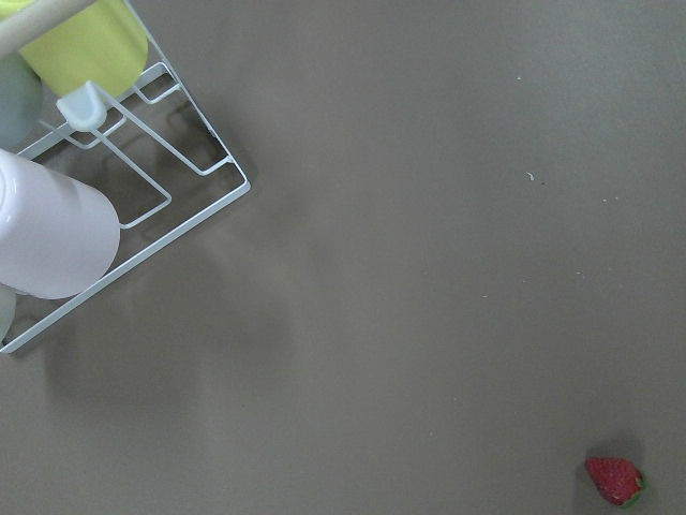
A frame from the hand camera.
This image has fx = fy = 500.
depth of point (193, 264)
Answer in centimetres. around 39.1 centimeters
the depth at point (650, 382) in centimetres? around 36.6 centimeters
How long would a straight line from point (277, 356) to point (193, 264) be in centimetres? around 9.8 centimeters
